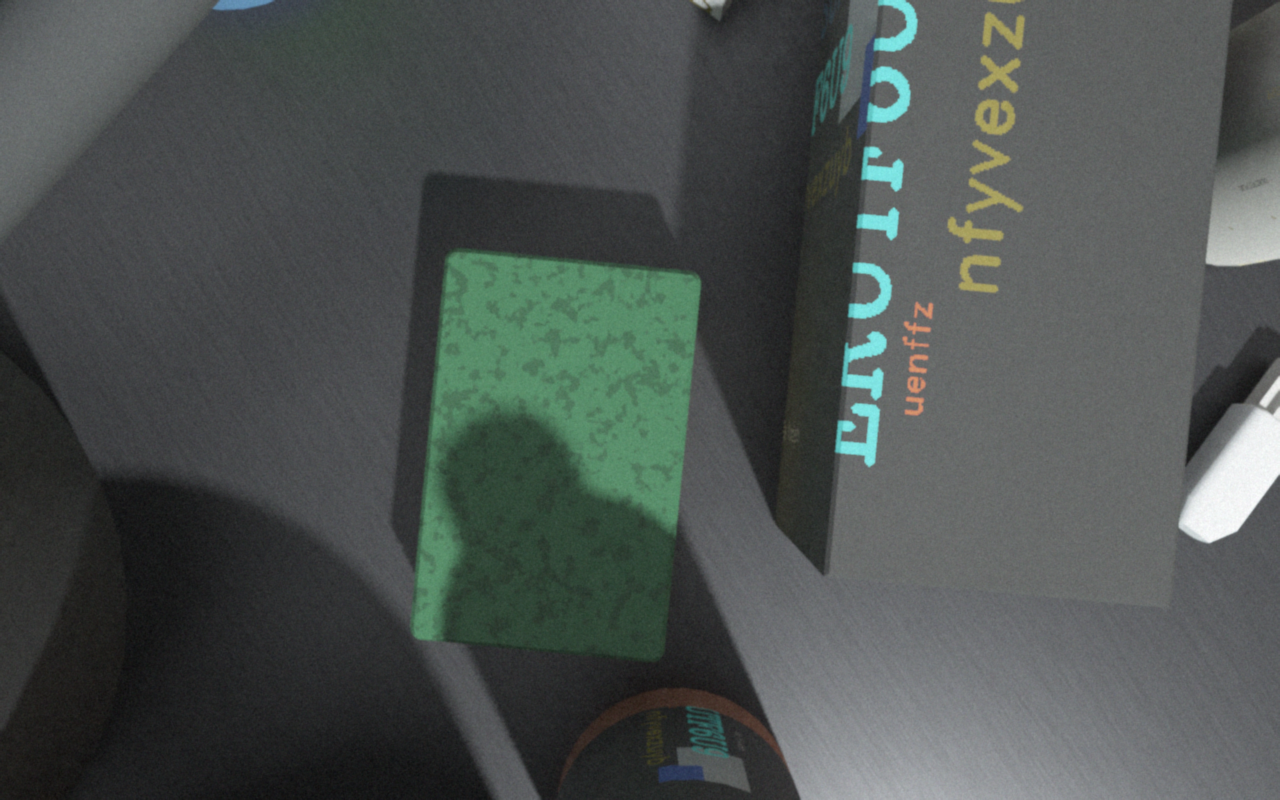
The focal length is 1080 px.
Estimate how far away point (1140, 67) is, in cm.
19.5
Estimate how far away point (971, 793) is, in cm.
27.0
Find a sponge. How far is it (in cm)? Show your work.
Position in the image: (555, 454)
Edges: (535, 650), (574, 259)
Size in the image = sqrt((574 - 535)^2 + (650 - 259)^2) = 393 px
Physical size: about 8.9 cm
Depth = focal length * physical size / size in the image = 1080 * 8.9 / 393 = 24.5 cm
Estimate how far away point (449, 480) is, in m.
0.243
